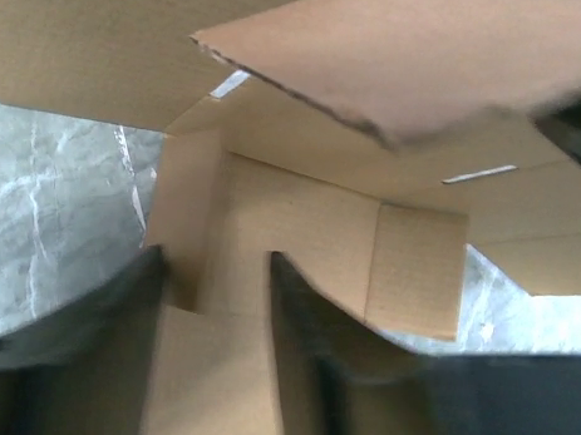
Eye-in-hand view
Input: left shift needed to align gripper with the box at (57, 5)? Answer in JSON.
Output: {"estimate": true}
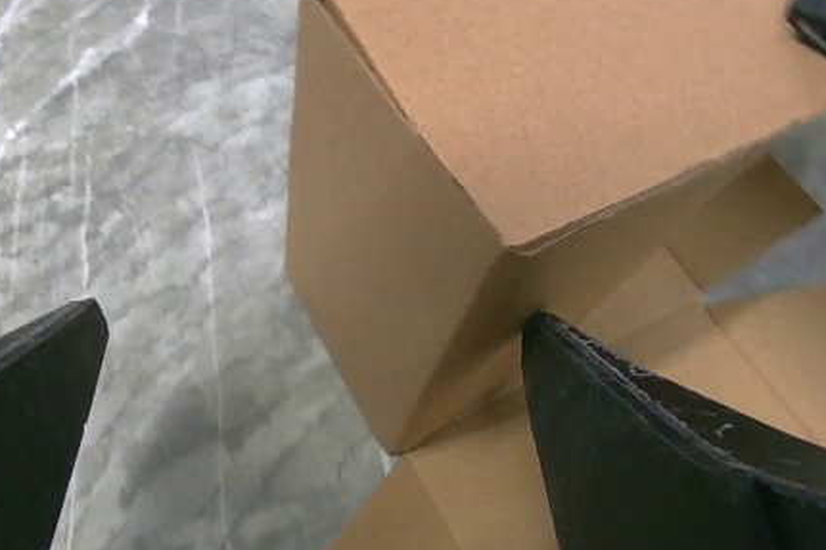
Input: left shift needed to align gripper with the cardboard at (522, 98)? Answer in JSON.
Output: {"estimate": false}
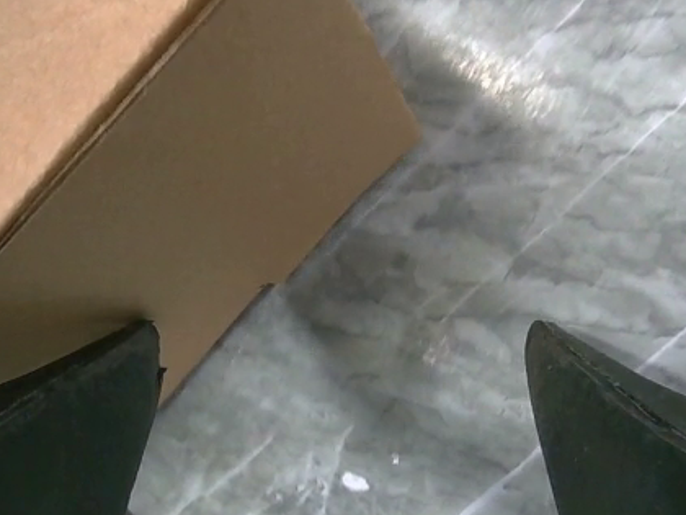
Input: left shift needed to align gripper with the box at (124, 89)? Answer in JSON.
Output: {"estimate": true}
